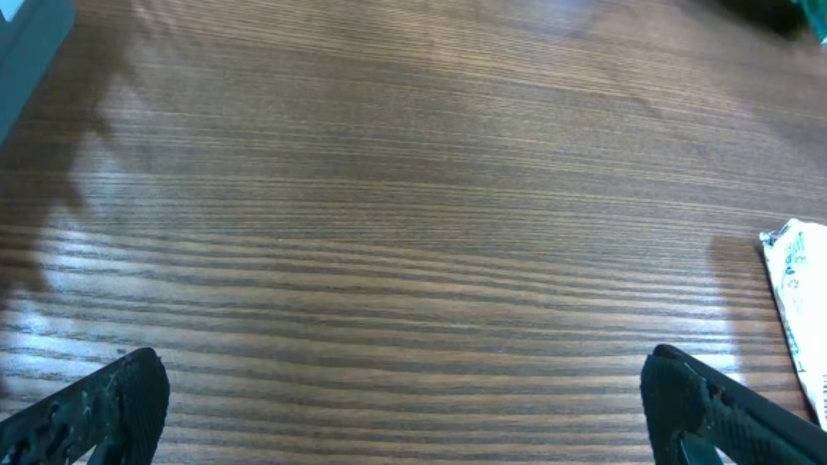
* **the white packet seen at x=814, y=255 horizontal side vs hand:** Right.
* **TCP to the white packet along tool axis:** 13.7 cm.
